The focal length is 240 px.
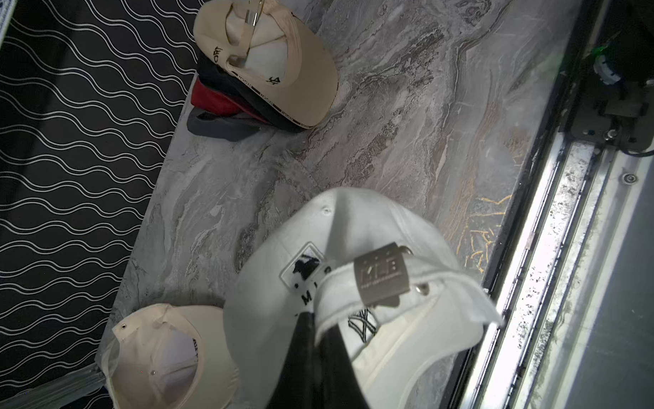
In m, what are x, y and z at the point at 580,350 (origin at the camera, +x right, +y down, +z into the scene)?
(0.286, 0.154, 0.288)

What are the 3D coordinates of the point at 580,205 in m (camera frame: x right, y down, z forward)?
(0.304, 0.001, 0.297)

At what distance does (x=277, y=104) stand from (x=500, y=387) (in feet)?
1.51

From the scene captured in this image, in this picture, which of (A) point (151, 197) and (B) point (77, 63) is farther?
(A) point (151, 197)

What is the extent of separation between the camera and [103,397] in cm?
61.3

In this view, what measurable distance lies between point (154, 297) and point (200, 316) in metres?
0.18

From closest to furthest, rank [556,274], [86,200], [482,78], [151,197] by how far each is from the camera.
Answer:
1. [556,274]
2. [482,78]
3. [86,200]
4. [151,197]

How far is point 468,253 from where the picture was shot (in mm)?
335

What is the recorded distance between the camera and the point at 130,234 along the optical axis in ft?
1.97

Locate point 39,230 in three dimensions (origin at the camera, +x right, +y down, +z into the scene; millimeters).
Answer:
(-566, 49, 453)

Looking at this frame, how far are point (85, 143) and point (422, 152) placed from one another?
64.4 cm

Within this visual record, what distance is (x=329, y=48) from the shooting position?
1.445 feet

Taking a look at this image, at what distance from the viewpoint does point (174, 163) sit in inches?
22.28

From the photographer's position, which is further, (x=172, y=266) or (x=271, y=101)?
(x=172, y=266)

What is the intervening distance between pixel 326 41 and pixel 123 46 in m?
0.41

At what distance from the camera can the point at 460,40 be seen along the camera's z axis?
0.36 m

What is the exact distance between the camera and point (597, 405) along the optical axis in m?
0.28

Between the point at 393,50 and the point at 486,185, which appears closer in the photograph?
the point at 486,185

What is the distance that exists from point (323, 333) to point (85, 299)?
0.78 metres

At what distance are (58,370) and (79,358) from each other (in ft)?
0.12

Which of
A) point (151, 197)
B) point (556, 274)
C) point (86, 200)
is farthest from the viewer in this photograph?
point (151, 197)

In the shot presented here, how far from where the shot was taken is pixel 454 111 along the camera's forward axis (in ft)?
1.16

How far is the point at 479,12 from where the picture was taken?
353 mm
